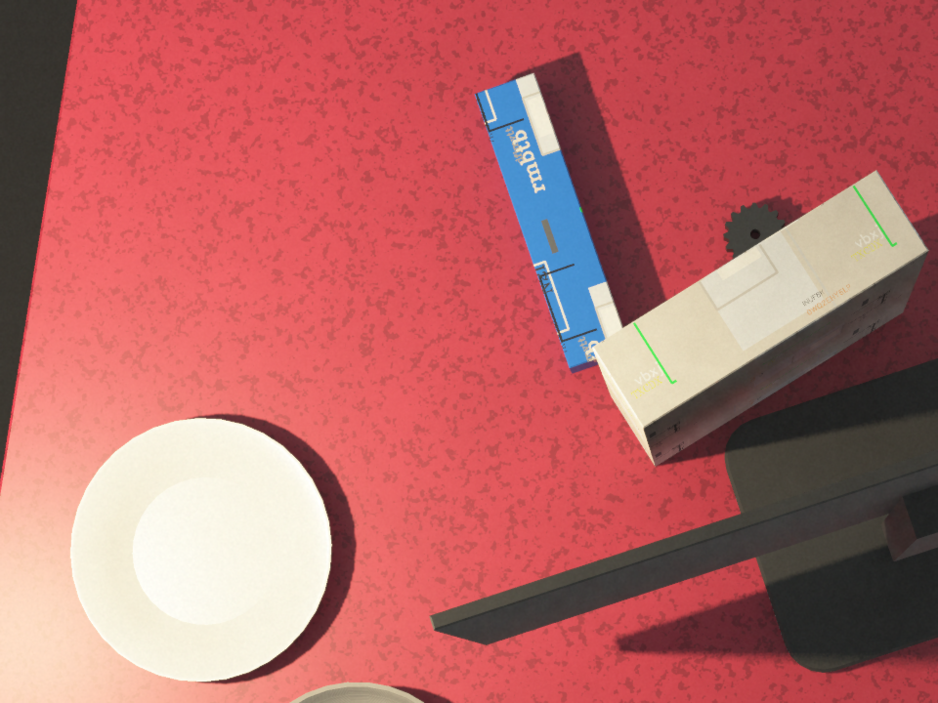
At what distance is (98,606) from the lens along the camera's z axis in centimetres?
210.4

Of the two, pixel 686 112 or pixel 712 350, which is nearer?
pixel 712 350

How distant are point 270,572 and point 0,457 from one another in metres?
0.713

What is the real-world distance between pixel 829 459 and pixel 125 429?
18.16 inches

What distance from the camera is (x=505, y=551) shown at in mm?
2106

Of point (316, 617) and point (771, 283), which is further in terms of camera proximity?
point (316, 617)

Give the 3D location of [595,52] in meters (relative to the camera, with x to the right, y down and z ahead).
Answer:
(0.083, -0.198, 2.138)

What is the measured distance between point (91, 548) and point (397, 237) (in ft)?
0.936

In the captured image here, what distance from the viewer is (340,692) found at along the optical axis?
81.80 inches

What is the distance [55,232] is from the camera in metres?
2.154

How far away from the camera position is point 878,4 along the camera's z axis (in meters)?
2.126

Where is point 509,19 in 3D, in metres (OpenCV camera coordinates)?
(0.027, -0.220, 2.145)

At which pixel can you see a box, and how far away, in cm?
(550, 218), 209.2 cm

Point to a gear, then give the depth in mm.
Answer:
[749,226], 2101 mm

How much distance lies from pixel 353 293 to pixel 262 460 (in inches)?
4.96

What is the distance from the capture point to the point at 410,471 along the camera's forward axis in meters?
2.117

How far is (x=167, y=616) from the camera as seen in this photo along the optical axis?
6.938ft

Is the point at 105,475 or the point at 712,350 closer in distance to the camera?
the point at 712,350

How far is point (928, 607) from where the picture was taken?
6.792 ft
